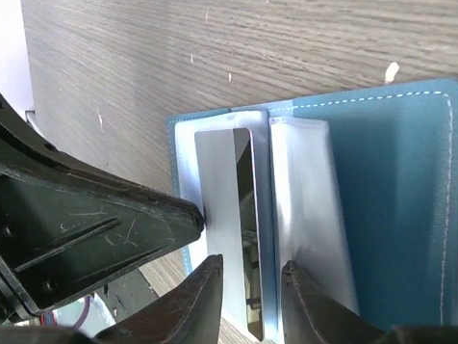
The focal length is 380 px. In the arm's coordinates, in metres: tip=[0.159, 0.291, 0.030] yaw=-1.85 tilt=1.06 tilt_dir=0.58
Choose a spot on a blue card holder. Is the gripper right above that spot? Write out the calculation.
Blue card holder: at (400, 135)
Where the gripper would land: (257, 264)
Offset right in the picture ≈ 0.053 m
Offset up in the picture ≈ 0.053 m
Picture right, in the arm's axes = (cos(yaw), sin(yaw)) = (cos(-1.85), sin(-1.85)) = (-0.276, -0.961)
Picture up, in the arm's axes = (-sin(yaw), cos(yaw)) = (0.961, -0.276)
Move = offset right × picture right + offset up × picture up = 0.053 × (-0.276, -0.961) + 0.053 × (0.961, -0.276) = (0.036, -0.066) m
Goal = tip + move = (0.159, 0.291) + (0.036, -0.066) = (0.195, 0.225) m
Length of the move = √(0.036² + (-0.066)²) = 0.075 m
Lined up (within 0.02 m)? 0.075 ≥ 0.02, so no
